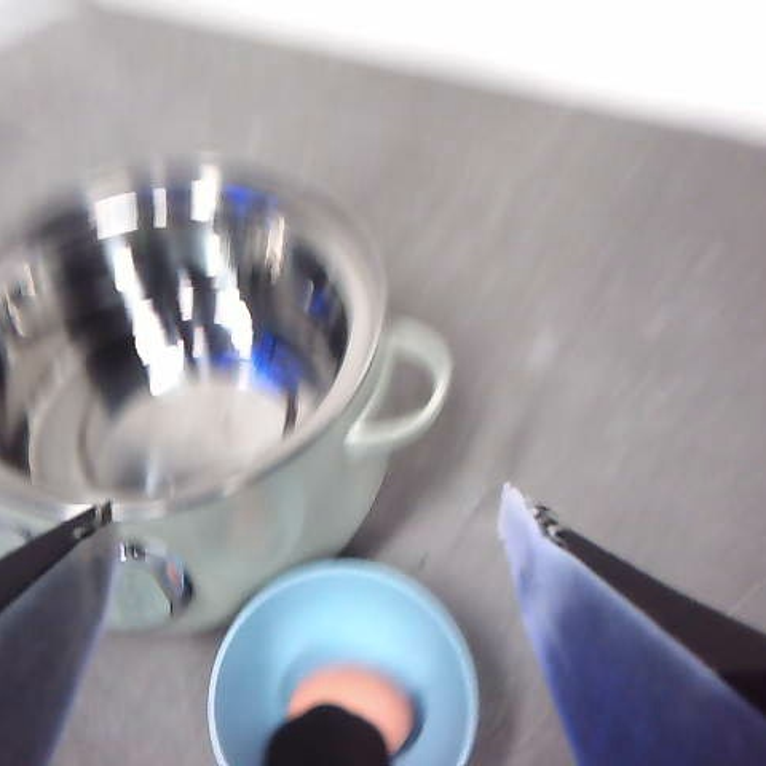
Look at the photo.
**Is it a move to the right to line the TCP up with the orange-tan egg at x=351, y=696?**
yes

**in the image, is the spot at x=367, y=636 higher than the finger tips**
No.

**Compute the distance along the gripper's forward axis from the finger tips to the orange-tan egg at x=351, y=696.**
About 14.7 centimeters, forward only.

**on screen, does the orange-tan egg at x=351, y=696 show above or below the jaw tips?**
The orange-tan egg at x=351, y=696 appears below the jaw tips in the photo.

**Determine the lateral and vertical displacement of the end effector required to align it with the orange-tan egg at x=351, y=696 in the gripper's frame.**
Shift 1.7 centimeters right and 18.8 centimeters down.

